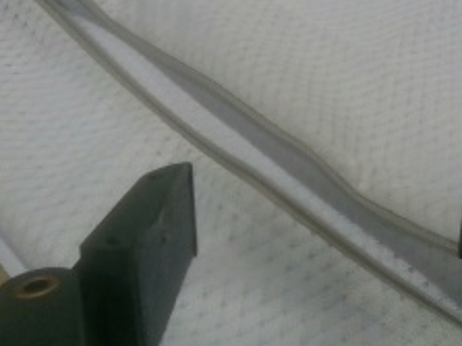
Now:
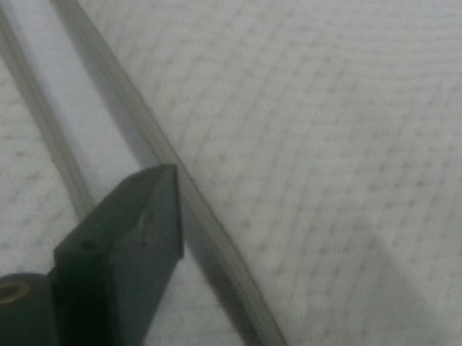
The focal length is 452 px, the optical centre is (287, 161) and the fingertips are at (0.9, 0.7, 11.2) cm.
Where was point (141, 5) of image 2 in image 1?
[200, 32]
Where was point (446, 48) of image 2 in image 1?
[401, 12]
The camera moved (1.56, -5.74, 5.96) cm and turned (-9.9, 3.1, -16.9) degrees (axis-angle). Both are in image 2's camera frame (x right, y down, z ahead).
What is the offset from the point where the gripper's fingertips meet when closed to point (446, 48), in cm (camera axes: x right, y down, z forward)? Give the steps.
Same point in image 1: (401, 12)
Lens distortion: small
Corrected for the turn = (401, 12) rotated by (9.9, -3.1, 16.9) degrees = (434, -37)
Disparity in y = -37 - 48 = -85 px
Pixels from centre = -37 - 161 = -198 px
Depth = (focal length × move down - pixels from centre × move ahead) / disparity = (452 × (-5.74) - (-198) × 5.96) / (-85) = (-2594.48 - (-1180.08)) / (-85) = -1414.4 / (-85) = 16.6 cm
Right of the camera = (x - centre x) × depth / focal length = (446 - 287) × 16.6 / 452 = 5.8 cm
Down from the camera = (y - centre y) × depth / focal length = (48 - 161) × 16.6 / 452 = -4.2 cm
From the fingertips = (right, down, depth) - fingertips = (5.8, -4.2, 16.6) - (0.9, 0.7, 11.2) = (4.9, -4.9, 5.4) cm
Between the fingers? no
